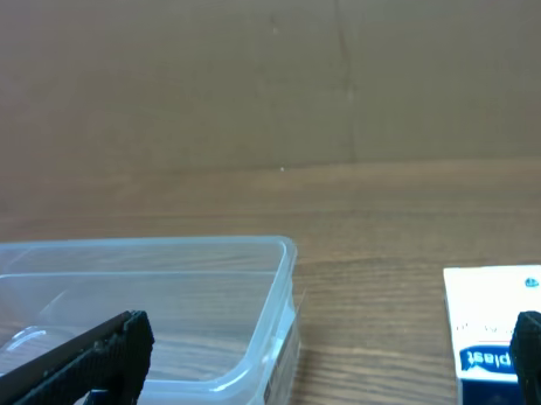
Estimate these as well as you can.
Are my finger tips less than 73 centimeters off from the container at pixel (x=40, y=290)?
Yes

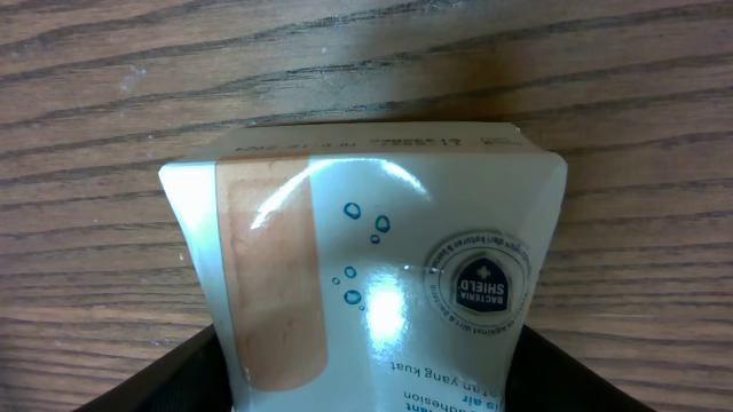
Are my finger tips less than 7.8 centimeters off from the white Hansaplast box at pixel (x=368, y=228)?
Yes

